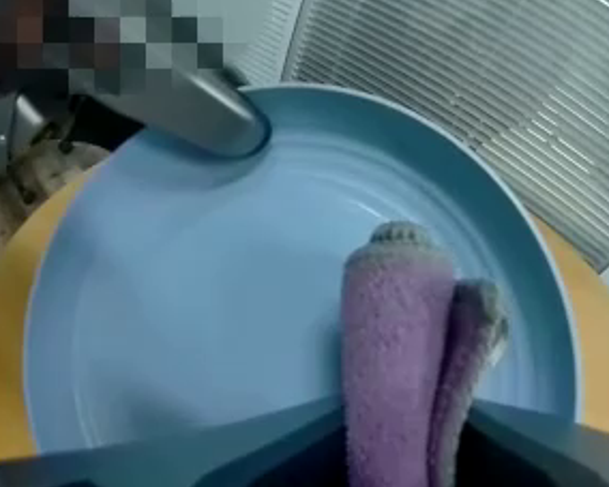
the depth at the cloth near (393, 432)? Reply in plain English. In this image, the depth of the cloth near (393, 432) is roughly 7 cm.
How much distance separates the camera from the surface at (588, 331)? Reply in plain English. The surface at (588, 331) lies at roughly 37 cm from the camera.
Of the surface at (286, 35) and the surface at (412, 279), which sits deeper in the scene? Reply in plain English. Looking at the surface at (286, 35) and the surface at (412, 279), the one further back is the surface at (286, 35).
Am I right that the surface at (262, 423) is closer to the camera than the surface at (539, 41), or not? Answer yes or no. Yes.
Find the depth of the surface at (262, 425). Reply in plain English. Relative to the camera, the surface at (262, 425) sits at a depth of 8 cm.
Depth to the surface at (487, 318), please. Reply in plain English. The surface at (487, 318) sits 7 cm from the camera.
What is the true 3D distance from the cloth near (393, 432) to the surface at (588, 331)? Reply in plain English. Between the cloth near (393, 432) and the surface at (588, 331), the distance is 53 cm.
